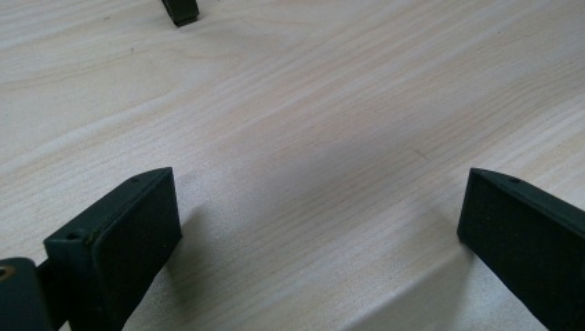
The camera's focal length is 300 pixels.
**In the actual world, point (141,311) is how far from point (286,167)? Measure in cm.**
6.4

**Is the camera closer to point (79,48) than to point (220,261)? Write 1 for yes and 0 for no.**
0

**Guess how far point (141,311) is from the lens. Measure in cm.**
8.8

